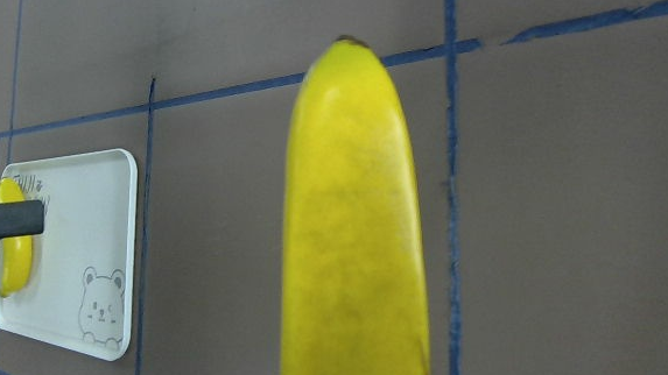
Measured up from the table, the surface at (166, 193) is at 0.0 centimetres.
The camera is 40.7 centimetres above the table.
